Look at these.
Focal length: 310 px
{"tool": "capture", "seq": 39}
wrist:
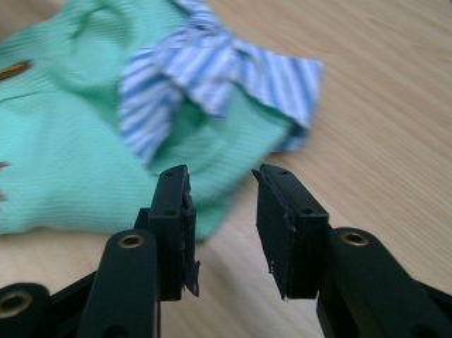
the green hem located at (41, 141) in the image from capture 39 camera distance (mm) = 134
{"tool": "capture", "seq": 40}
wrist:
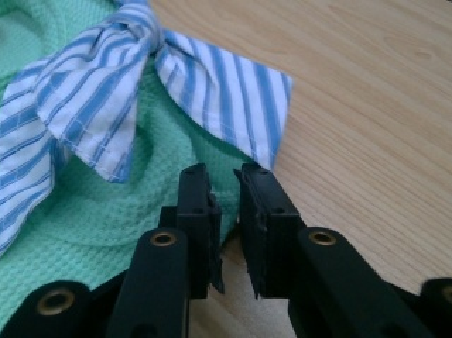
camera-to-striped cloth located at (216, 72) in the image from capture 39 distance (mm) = 153
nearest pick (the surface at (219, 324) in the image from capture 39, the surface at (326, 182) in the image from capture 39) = surface at (219, 324) in the image from capture 39
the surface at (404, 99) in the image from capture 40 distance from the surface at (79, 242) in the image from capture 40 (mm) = 168
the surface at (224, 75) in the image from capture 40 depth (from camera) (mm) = 109
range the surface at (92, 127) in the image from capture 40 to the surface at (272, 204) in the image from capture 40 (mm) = 49
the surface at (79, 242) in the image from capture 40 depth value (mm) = 80
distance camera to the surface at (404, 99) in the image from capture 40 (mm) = 167
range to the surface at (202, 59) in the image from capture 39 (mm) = 155
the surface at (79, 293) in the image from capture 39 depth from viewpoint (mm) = 61
